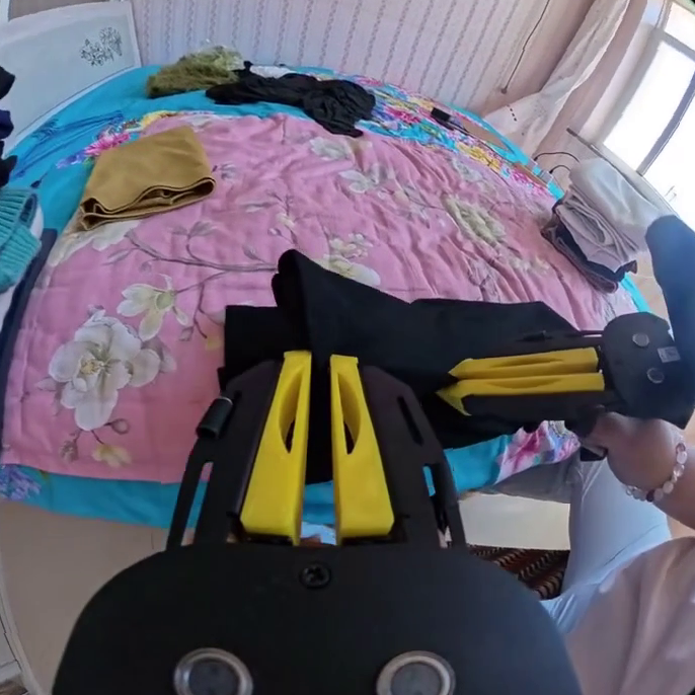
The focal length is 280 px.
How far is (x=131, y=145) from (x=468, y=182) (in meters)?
0.905

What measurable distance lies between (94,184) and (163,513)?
577 millimetres

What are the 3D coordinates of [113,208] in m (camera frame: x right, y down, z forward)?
(-0.383, -0.236, 0.340)

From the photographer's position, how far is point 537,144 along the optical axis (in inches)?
62.59

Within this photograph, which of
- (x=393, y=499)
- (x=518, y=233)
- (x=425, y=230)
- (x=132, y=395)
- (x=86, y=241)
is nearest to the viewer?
(x=393, y=499)

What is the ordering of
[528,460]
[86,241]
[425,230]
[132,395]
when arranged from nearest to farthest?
[132,395] → [86,241] → [528,460] → [425,230]

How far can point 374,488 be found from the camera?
0.226 ft

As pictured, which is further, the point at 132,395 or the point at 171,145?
the point at 171,145

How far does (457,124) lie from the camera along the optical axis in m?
1.203

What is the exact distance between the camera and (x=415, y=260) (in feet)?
1.541

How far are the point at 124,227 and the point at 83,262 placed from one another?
90 mm

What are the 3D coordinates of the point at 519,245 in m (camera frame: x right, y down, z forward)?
(0.438, -0.256, 0.628)

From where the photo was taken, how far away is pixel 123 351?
0.840 ft

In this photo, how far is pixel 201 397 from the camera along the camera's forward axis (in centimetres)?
27.0

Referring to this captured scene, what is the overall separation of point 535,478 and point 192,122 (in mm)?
1334

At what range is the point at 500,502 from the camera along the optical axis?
96.6 cm

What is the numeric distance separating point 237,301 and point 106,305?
17.0 cm

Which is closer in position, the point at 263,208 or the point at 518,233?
the point at 263,208

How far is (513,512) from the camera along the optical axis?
3.127ft

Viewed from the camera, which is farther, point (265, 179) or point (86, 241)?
point (265, 179)

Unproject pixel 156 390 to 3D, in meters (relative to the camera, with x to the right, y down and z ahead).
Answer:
(-0.199, 0.045, 0.255)

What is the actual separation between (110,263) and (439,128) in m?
1.351

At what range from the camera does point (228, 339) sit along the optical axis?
0.291 meters
